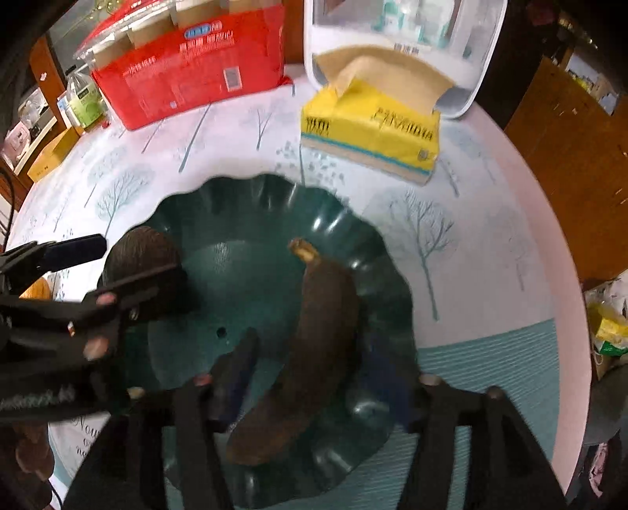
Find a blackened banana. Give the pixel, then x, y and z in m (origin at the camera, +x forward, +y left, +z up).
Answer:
[322,337], at (0.121, -0.004, -0.035)

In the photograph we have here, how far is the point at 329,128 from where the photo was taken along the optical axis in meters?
0.19

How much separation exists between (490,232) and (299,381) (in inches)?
8.74

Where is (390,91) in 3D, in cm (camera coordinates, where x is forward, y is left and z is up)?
(16.5, -6.8, 16.1)

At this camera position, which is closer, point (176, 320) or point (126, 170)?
point (176, 320)

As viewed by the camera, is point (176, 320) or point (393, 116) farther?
point (393, 116)

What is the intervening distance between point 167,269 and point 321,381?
0.11 meters

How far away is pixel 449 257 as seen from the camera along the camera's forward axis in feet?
0.59

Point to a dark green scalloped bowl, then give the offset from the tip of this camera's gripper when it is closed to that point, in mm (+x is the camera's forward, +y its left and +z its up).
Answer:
[236,188], offset (44, 63, 100)

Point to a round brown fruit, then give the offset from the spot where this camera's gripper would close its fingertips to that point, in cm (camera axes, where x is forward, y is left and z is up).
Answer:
[145, 251], offset (-1.1, 10.4, 4.8)

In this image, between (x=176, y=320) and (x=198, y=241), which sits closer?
(x=176, y=320)

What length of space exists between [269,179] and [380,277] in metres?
0.11

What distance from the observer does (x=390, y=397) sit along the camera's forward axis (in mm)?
81

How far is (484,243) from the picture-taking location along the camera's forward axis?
0.19 metres

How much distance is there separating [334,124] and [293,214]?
0.314 feet

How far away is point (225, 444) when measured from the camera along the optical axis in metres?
0.11

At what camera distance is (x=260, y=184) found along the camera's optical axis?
17.2 cm

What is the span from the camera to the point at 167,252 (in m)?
0.13

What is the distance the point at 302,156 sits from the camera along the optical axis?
0.717 ft

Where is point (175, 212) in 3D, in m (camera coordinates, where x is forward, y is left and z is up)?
(0.166, 0.112, 0.046)
